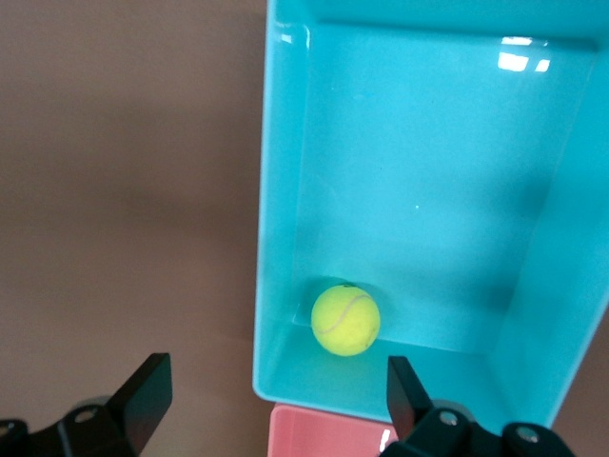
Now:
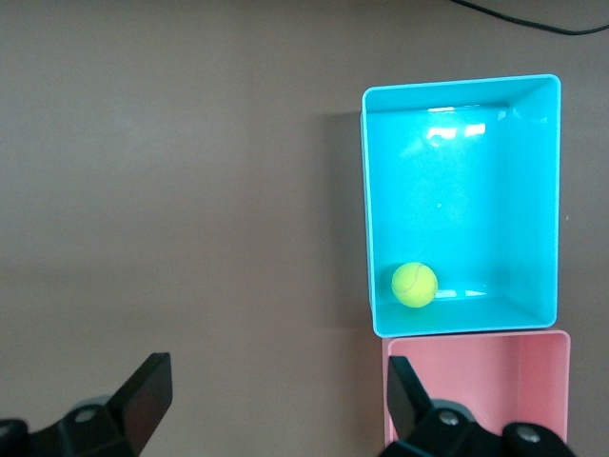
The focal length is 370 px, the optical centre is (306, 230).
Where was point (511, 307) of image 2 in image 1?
[485, 386]
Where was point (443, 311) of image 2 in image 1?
[380, 366]
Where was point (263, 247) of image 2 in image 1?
[140, 211]
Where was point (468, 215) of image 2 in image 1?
[464, 229]
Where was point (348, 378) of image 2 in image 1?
[247, 397]
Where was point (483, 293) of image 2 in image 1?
[456, 344]
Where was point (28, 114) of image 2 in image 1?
out of view
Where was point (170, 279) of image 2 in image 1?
[19, 229]
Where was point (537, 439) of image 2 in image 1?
on the gripper
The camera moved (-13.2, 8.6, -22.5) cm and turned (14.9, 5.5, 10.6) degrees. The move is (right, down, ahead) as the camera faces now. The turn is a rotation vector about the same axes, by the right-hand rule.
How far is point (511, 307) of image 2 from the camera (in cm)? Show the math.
Same point in image 1: (485, 386)
Lens distortion: small
With the camera's turn undone = (485, 386) rotated by (-14.9, -5.5, -10.6) degrees = (502, 466)
Shift in y = 466 − 307 = 159 px
Pixels from centre = 466 − 230 = 236 px
Depth = (focal length × move down − pixels from centre × move ahead) / shift = (370 × 8.6 − 236 × (-22.5)) / 159 = (3182 − (-5310)) / 159 = 8492 / 159 = 53.4 cm
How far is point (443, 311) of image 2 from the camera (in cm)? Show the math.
Same point in image 1: (380, 366)
Lens distortion: small
With the camera's turn undone = (380, 366) rotated by (-14.9, -5.5, -10.6) degrees = (387, 469)
Shift in y = 469 − 311 = 158 px
Pixels from centre = 469 − 230 = 239 px
Depth = (focal length × move down − pixels from centre × move ahead) / shift = (370 × 8.6 − 239 × (-22.5)) / 158 = (3182 − (-5377.5)) / 158 = 8559.5 / 158 = 54.2 cm
